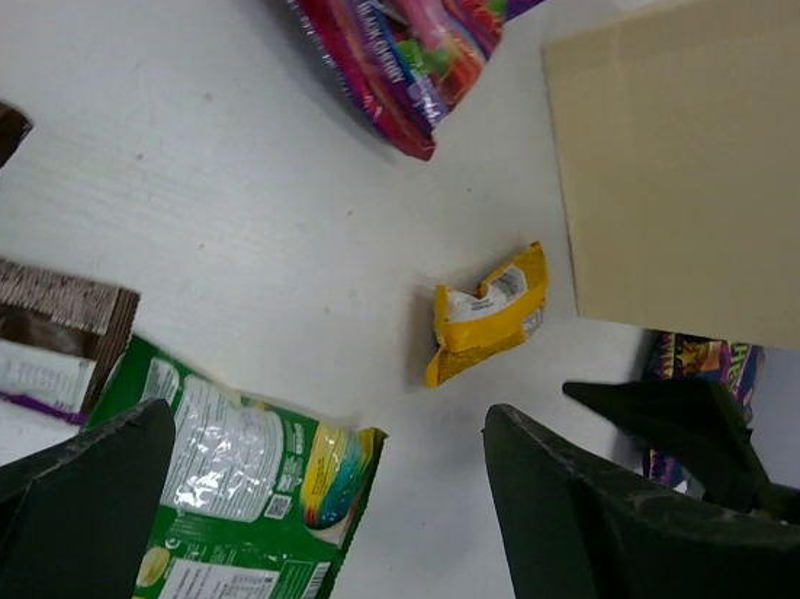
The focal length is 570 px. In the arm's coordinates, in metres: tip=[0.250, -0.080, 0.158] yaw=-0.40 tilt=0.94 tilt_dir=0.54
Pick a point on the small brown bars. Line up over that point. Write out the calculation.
Small brown bars: pixel (9, 324)
Spot straight below the gripper: (156, 350)
Gap right in the picture ~ -0.055 m
Gap up in the picture ~ 0.016 m
Picture right, in the arm's axes = (cos(yaw), sin(yaw)) = (cos(-0.40), sin(-0.40)) = (0.921, -0.389)
Picture up, in the arm's axes = (-sin(yaw), cos(yaw)) = (0.389, 0.921)
Move = gap right * picture right + gap up * picture up = -0.055 * (0.921, -0.389) + 0.016 * (0.389, 0.921) = (-0.044, 0.036) m
Goal = tip + move = (0.250, -0.080) + (-0.044, 0.036) = (0.206, -0.044) m
Distance to move = sqrt((-0.044)**2 + 0.036**2) = 0.057 m
Lined up before moving (within 0.02 m)? 0.057 >= 0.02, so no
